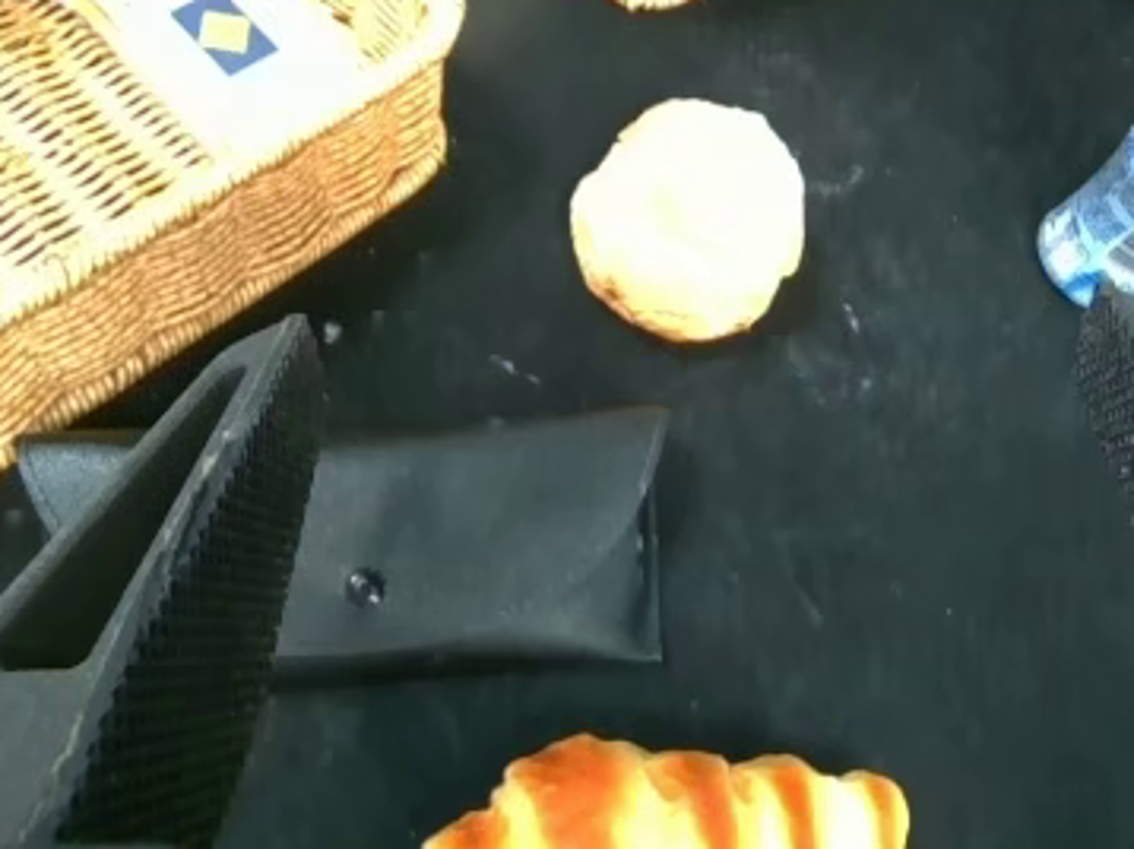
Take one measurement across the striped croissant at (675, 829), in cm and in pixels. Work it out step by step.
Real size ≈ 12.3 cm
Endpoints: (440, 834), (908, 825)
Apparent size = √((908 - 440)² + (834 - 825)²) = 468 px
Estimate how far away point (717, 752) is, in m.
0.29
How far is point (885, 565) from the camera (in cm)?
32.4
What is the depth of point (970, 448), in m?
0.35
